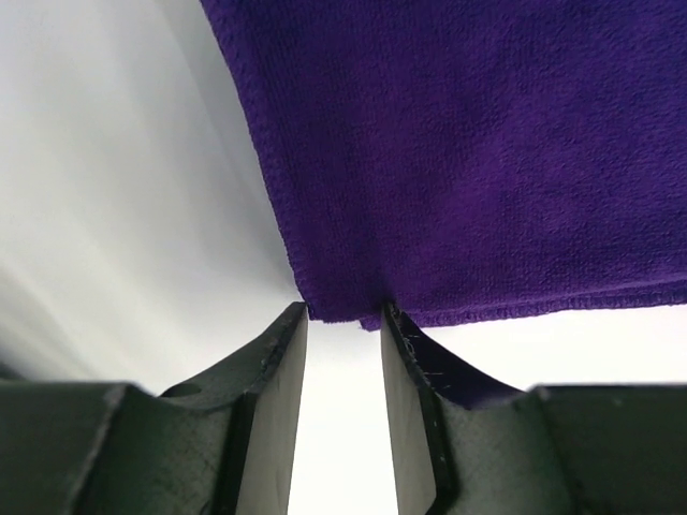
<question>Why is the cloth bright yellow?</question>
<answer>It isn't yellow; it's purple.</answer>
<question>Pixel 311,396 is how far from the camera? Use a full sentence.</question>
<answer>The camera sees pixel 311,396 at a depth of 7.4 inches.</answer>
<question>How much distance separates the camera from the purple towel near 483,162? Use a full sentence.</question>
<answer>Looking through the camera, the purple towel near 483,162 is about 4.3 inches away.</answer>
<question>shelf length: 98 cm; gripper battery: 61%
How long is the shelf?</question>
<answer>98 cm</answer>
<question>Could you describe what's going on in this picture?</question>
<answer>A wrist or hand-held camera looks down past two dark gripper fingers at a piece of soft cloth. The cloth has stitched-looking edges and lies over a pale, plain surface, with one of its corners near the fingertips.</answer>
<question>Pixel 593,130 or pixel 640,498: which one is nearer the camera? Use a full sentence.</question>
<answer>Out of pixel 593,130 and pixel 640,498, closest to the camera is pixel 640,498.</answer>
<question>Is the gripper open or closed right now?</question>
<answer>The gripper is open, with a gap between its two fingers.</answer>
